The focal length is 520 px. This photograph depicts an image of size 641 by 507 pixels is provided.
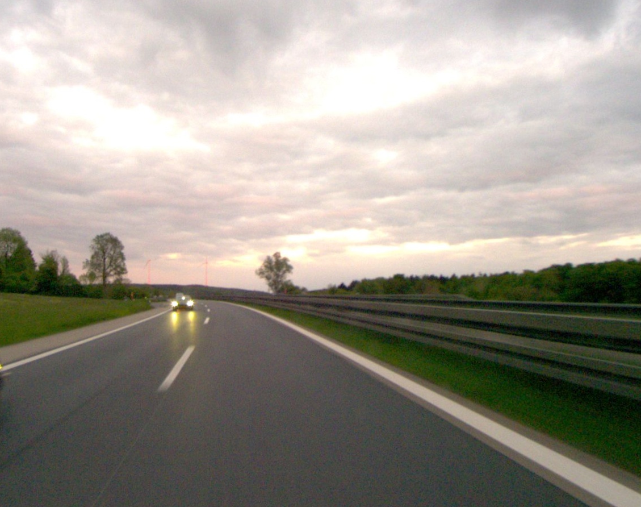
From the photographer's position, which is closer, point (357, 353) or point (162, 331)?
point (357, 353)

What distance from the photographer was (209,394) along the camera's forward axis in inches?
318

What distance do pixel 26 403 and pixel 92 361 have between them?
4.92m

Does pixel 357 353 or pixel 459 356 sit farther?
pixel 357 353

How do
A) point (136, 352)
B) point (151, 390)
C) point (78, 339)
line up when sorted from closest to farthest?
point (151, 390), point (136, 352), point (78, 339)

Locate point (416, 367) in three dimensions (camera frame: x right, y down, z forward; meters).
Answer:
(1.78, 2.22, 10.26)

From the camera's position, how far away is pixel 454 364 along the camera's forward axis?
1004cm

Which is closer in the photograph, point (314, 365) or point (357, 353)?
point (314, 365)

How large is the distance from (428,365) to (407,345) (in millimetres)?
814

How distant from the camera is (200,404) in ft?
24.3

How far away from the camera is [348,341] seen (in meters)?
15.7

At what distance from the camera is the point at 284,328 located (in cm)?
2170

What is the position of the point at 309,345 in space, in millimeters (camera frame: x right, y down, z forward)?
(-395, 2719, 15252)

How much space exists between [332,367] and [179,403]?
4.04 metres

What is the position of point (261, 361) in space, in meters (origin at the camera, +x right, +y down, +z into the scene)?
(-1.44, 2.56, 11.95)

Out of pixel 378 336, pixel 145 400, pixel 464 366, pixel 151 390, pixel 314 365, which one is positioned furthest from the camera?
pixel 378 336

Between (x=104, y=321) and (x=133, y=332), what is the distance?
9.09 m

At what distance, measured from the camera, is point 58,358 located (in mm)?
12714

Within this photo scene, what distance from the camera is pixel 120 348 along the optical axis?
15.0m

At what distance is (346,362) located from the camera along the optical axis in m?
11.6

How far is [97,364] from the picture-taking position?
11.7 meters

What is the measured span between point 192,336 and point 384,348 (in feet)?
27.0

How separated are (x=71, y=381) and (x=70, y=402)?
2.02 metres
